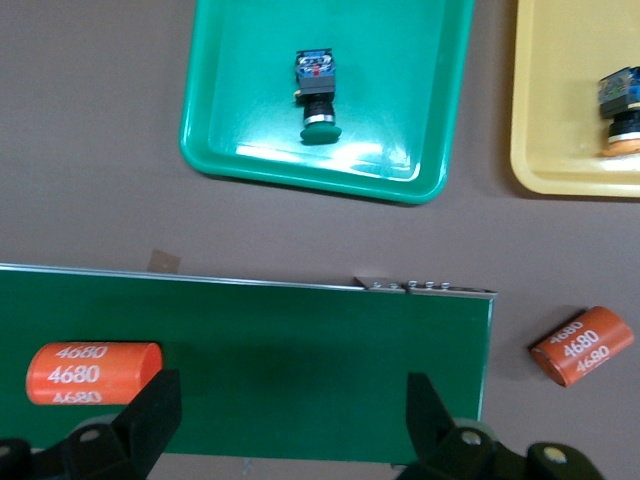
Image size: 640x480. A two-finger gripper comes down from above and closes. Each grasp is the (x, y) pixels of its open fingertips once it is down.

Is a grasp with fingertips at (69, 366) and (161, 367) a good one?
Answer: No

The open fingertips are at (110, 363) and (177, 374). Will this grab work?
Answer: No

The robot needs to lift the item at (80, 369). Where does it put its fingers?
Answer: [[50, 331], [139, 398]]

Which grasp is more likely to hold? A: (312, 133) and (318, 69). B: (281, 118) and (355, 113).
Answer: B

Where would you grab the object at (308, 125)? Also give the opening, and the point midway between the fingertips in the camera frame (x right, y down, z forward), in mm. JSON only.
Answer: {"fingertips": [[284, 103], [345, 97]], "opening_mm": 59, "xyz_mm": [-7, -136, 372]}

